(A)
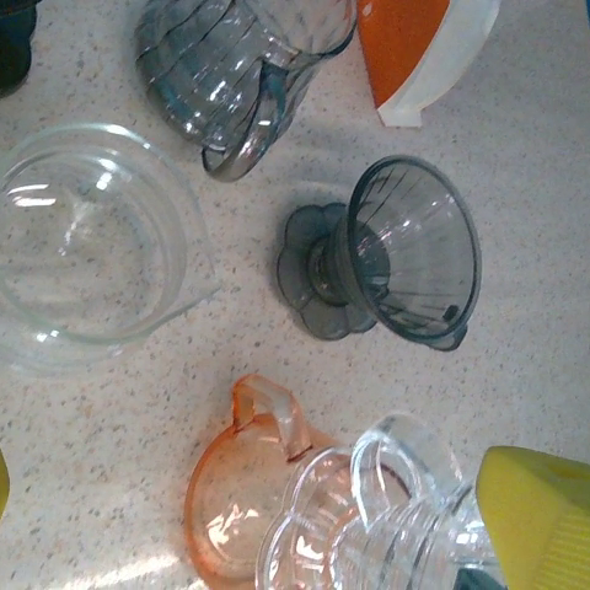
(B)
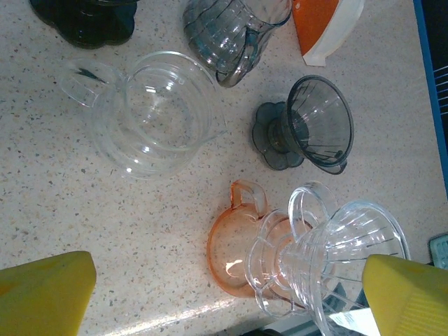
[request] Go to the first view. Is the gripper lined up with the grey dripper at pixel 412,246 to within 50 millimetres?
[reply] Nope.
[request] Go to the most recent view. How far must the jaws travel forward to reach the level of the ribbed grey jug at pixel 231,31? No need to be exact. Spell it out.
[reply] Two hundred forty-four millimetres.
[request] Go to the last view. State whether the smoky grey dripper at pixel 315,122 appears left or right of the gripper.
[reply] Right.
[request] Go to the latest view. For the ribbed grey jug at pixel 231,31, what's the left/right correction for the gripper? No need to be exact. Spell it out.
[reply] Right by two millimetres.
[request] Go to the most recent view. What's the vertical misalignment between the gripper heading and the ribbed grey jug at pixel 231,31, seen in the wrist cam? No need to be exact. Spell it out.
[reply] Up by seventy millimetres.
